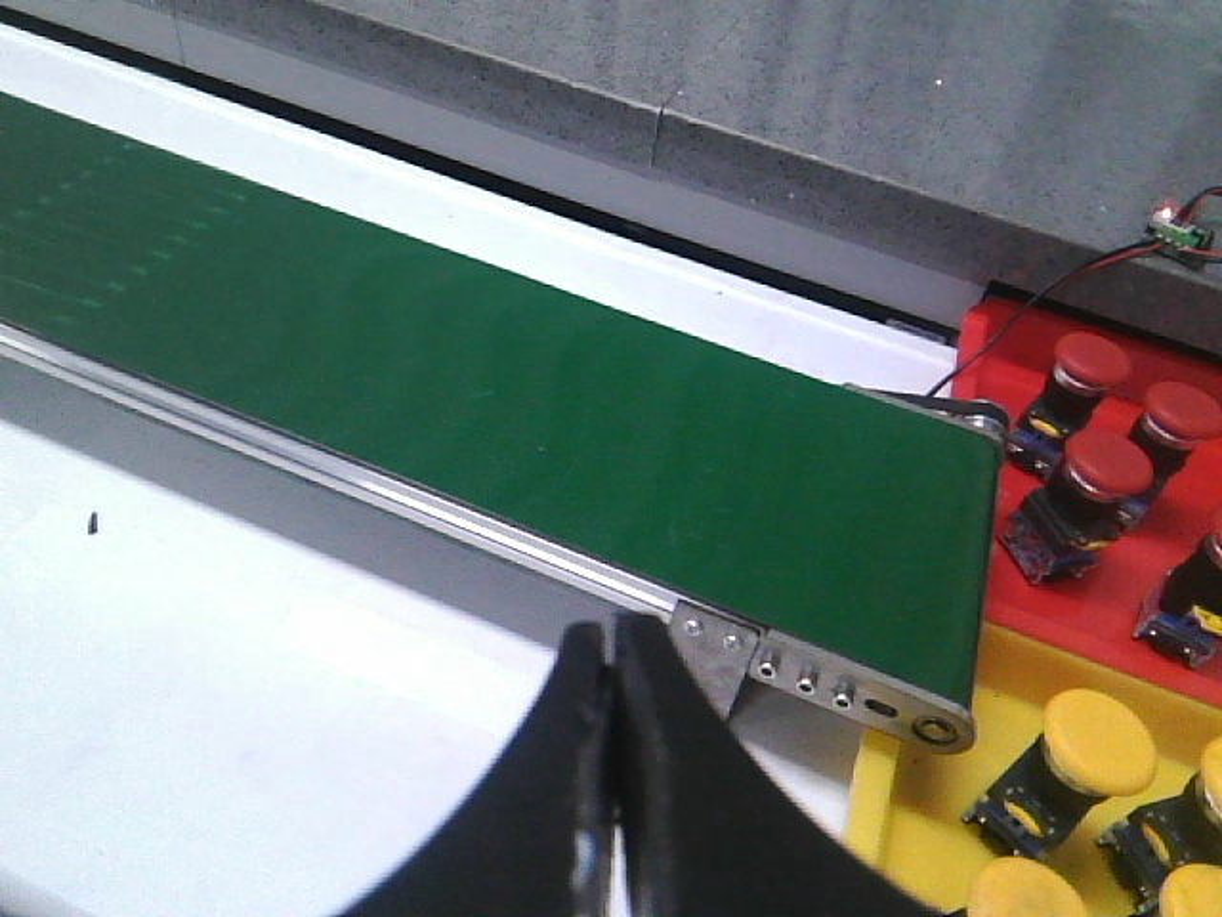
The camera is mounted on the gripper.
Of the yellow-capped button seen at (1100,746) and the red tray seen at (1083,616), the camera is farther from the red tray.
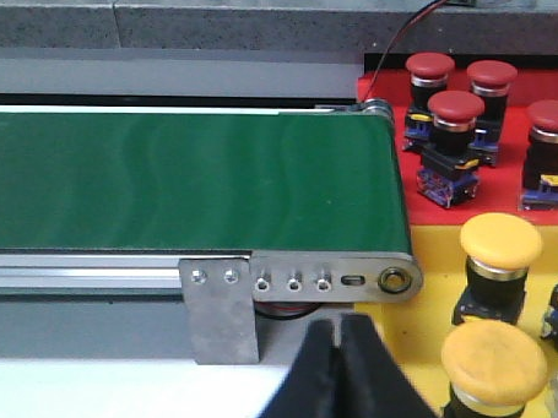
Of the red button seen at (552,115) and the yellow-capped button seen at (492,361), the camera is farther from the red button.
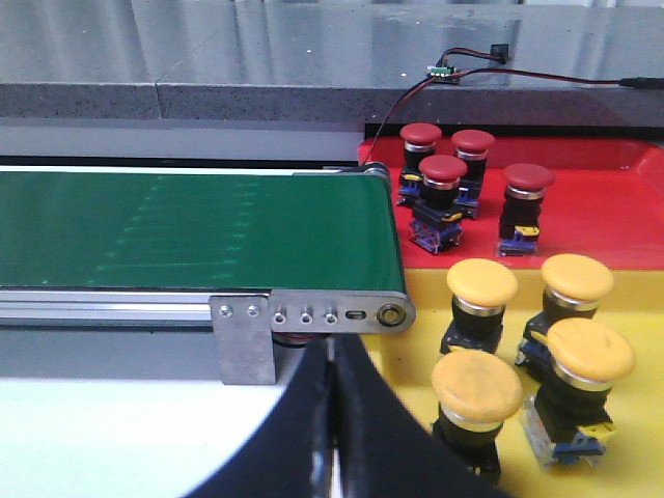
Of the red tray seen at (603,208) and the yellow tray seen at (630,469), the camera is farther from the red tray.
